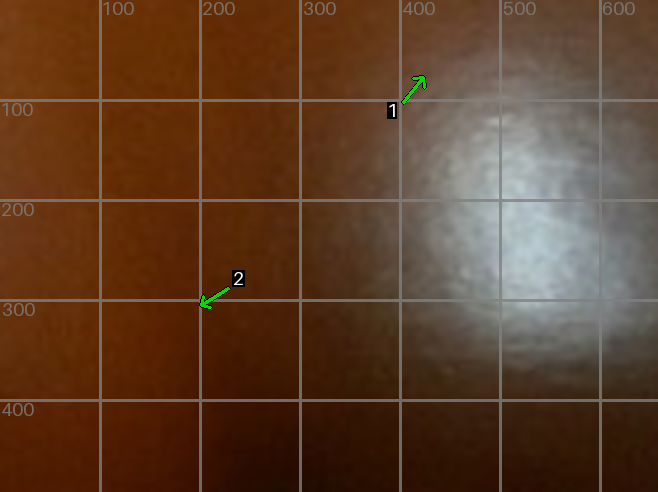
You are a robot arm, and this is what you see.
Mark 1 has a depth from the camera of 6.9 centimetres.
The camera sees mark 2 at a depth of 6.8 centimetres.
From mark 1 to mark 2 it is 2.0 centimetres.
